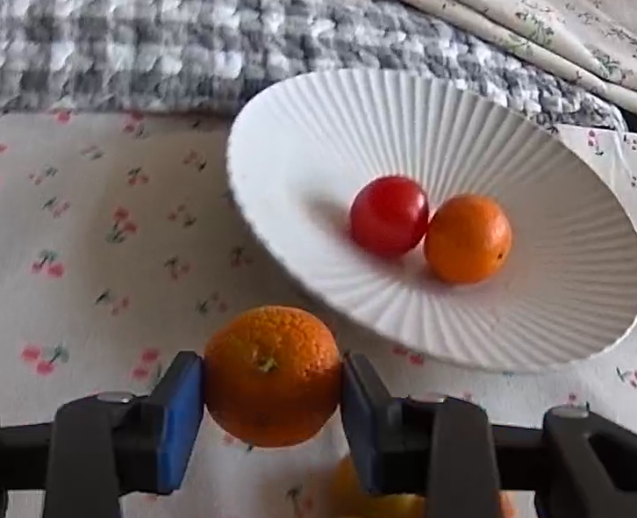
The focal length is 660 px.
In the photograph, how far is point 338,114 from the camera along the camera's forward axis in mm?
352

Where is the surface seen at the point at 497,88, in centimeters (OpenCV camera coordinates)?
(12.4, -11.5, 42.6)

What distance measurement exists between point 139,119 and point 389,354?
7.42 inches

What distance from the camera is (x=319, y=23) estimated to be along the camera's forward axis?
1.296 ft

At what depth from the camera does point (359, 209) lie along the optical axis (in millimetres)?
301

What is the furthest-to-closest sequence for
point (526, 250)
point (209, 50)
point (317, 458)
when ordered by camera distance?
point (209, 50)
point (526, 250)
point (317, 458)

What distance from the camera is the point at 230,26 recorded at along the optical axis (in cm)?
36.9

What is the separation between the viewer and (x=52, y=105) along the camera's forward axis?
32.6cm

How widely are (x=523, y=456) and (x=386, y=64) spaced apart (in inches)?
13.37

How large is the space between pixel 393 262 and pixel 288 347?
0.169 metres

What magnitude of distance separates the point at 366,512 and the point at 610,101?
39.4cm

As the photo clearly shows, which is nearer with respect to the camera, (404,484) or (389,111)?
(404,484)

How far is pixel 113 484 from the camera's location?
0.077 meters

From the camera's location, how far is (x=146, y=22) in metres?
0.348

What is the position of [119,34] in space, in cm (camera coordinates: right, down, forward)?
(-11.2, -12.6, 34.2)

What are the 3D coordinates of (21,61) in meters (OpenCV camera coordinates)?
(-0.162, -0.107, 0.319)

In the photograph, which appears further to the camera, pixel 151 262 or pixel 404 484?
pixel 151 262

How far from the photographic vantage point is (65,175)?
30.6 centimetres

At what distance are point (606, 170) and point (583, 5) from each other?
0.220 meters

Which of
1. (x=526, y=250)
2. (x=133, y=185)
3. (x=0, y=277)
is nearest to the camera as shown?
(x=0, y=277)

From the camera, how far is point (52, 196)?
29.1 centimetres

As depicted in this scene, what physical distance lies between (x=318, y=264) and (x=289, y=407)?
5.00 inches

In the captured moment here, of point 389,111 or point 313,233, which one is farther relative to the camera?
point 389,111
